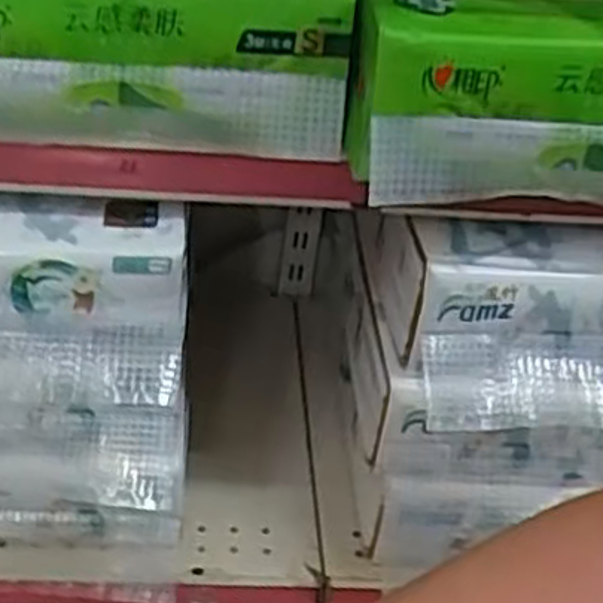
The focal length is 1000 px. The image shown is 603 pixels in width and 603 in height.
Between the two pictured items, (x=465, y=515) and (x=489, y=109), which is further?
(x=465, y=515)

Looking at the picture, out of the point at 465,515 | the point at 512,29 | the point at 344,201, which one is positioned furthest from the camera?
the point at 465,515

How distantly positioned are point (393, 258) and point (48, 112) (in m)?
0.26

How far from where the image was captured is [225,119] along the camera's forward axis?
1.947 feet

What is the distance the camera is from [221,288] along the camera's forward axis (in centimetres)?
106.0

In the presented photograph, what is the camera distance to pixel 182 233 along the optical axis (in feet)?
2.06

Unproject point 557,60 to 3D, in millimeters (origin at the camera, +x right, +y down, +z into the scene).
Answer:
(141, -133, 560)

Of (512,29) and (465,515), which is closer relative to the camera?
(512,29)

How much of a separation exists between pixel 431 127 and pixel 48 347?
267mm

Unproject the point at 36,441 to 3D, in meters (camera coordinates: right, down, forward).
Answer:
(-0.185, 0.098, 0.687)

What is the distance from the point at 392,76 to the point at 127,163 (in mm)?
172

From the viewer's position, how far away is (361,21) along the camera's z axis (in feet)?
1.80

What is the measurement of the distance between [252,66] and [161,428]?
25.5cm

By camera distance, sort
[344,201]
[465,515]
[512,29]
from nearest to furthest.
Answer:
[512,29], [344,201], [465,515]

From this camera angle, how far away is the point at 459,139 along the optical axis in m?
0.57

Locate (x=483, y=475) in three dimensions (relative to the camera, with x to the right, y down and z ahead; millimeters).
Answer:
(129, 125, 720)

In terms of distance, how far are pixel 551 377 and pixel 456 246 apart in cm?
10.4

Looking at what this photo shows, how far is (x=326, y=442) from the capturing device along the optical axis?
3.008ft

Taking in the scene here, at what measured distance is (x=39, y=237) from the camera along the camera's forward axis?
2.015ft

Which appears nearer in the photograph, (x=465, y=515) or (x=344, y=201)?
(x=344, y=201)

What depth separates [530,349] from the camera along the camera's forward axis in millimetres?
665

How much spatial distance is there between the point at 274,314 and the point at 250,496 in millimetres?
294

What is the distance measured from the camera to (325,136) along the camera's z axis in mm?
601
